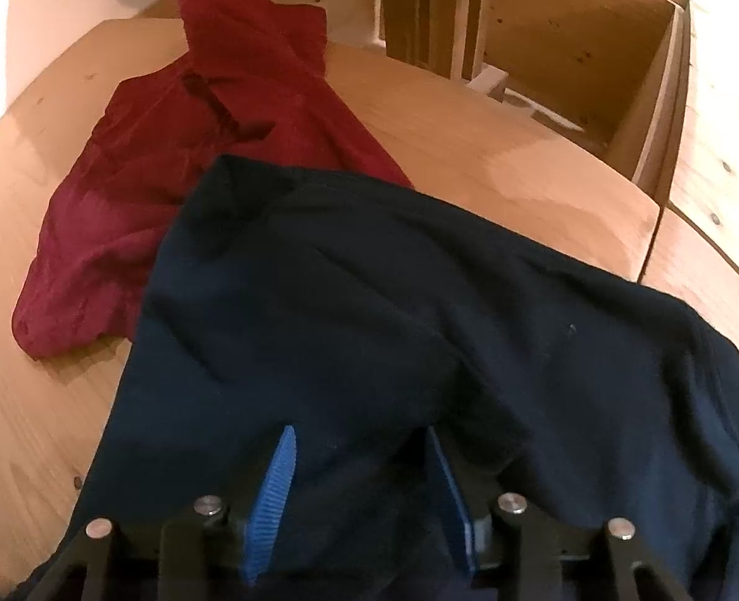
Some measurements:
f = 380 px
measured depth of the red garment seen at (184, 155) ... 0.167 m
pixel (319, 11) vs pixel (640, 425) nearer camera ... Pixel (640, 425)
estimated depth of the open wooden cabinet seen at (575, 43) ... 0.606 m
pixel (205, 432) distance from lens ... 0.116 m
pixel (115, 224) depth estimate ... 0.156 m
